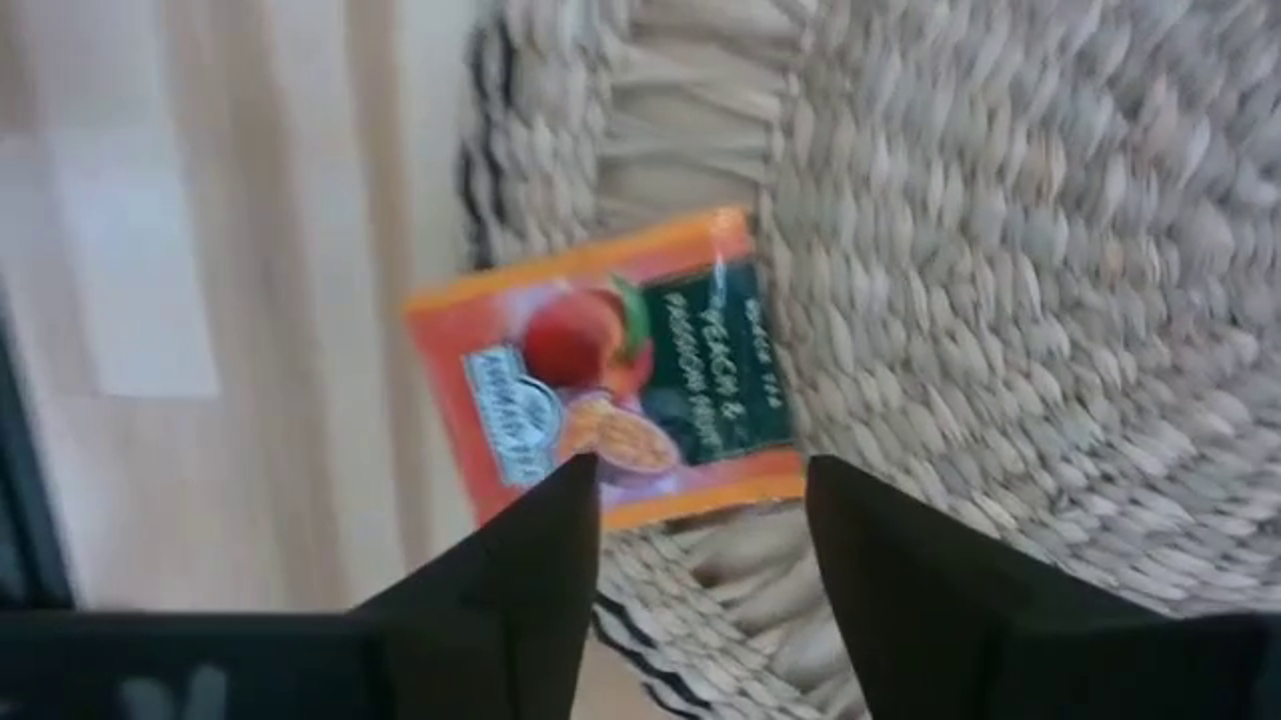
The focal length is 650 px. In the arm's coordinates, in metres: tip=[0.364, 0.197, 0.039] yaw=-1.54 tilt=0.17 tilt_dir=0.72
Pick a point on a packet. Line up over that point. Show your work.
Packet: at (597, 349)
Going straight down, the gripper lands at: (709, 415)
Gap right in the picture ≈ -0.025 m
Gap up in the picture ≈ 0.015 m
Picture right, in the arm's axes = (cos(yaw), sin(yaw)) = (cos(-1.54), sin(-1.54)) = (0.031, -1.000)
Picture up, in the arm's axes = (-sin(yaw), cos(yaw)) = (1.000, 0.031)
Move = gap right × picture right + gap up × picture up = -0.025 × (0.031, -1.000) + 0.015 × (1.000, 0.031) = (0.014, 0.025) m
Goal = tip + move = (0.364, 0.197) + (0.014, 0.025) = (0.378, 0.222) m
Length of the move = √(0.014² + 0.025²) = 0.029 m
Lined up before the move (within 0.02 m)? 0.029 ≥ 0.02, so no
